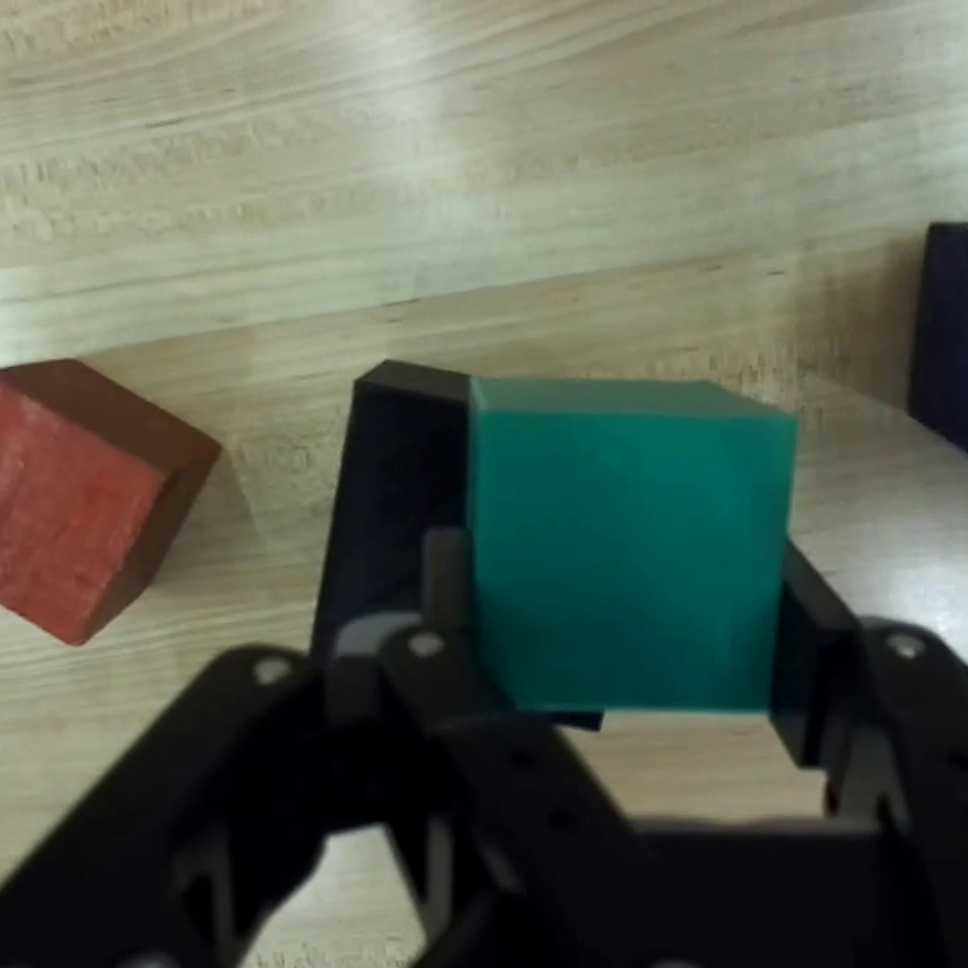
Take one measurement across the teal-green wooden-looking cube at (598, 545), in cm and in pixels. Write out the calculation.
True size ≈ 4.5 cm
Opposite edges: (474, 543), (783, 550)
Apparent size = √((783 - 474)² + (550 - 543)²) = 309 px
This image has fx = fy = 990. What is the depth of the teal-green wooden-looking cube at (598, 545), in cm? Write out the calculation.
Depth = focal length · true size / apparent size = 990 · 4.5 / 309 = 14.4 cm
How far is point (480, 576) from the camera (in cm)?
14.9
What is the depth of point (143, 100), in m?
0.266
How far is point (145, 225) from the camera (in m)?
0.273
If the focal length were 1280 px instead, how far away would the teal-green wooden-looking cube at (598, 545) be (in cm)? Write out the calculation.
Depth = focal length · true size / apparent size = 1280 · 4.5 / 309 = 18.6 cm
